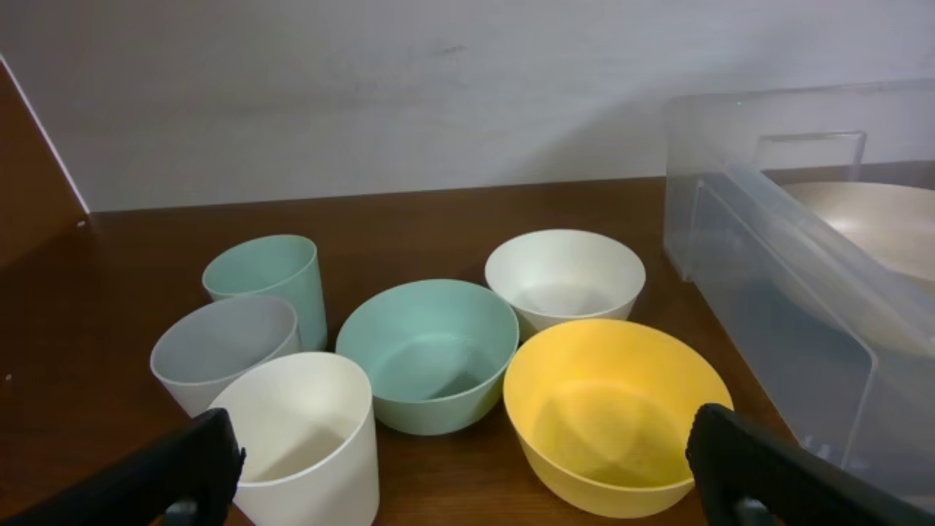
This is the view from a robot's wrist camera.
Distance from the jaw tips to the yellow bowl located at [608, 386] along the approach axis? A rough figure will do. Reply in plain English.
Around 7 inches forward.
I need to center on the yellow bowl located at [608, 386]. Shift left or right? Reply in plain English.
Right!
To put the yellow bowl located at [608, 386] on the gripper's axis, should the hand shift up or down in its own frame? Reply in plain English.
You'd move down.
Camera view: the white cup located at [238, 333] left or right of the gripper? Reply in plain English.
That's left.
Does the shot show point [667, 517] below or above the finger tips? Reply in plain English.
In the shot, point [667, 517] is below the finger tips.
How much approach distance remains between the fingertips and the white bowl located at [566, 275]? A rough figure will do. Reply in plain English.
The white bowl located at [566, 275]: 12 inches.
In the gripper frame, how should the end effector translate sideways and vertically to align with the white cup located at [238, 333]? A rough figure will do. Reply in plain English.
Move 6 inches left and 4 inches down.
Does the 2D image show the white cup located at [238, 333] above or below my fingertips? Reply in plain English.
In the 2D image, the white cup located at [238, 333] is above the fingertips.
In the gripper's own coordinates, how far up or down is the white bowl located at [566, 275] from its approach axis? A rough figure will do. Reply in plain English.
Move the gripper 5 inches down.
